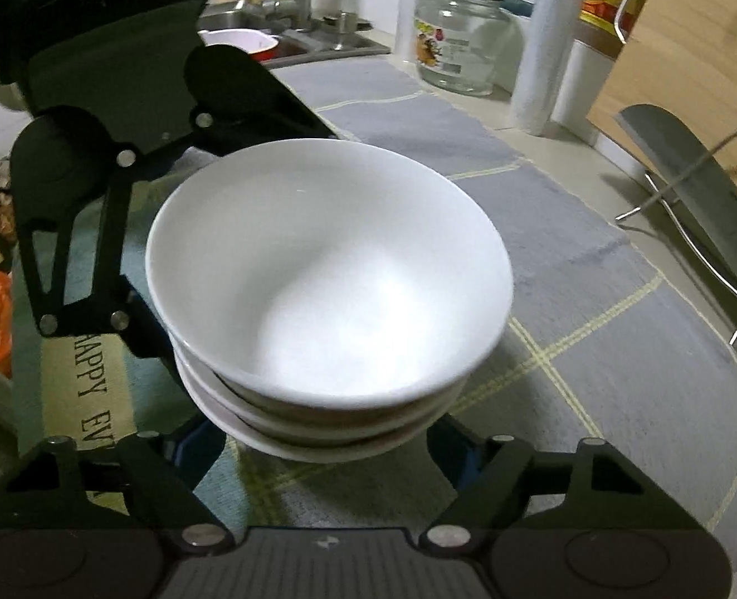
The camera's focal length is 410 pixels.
Input: In terms of depth, which comes first from the camera: point (592,560) or point (357,43)?
Output: Point (592,560).
Input: In terms of depth, which comes first from the camera: point (301,468) or point (663,412)?
Output: Point (301,468).
Input: How far is point (408,501) from me, looking through this camera? Round it.
Output: Approximately 15cm.
Input: Taking 7cm as the threshold, is point (278,272) beyond it from the camera?
Output: Yep.
Input: the depth at point (350,317)? Round it.
Output: Approximately 15cm.
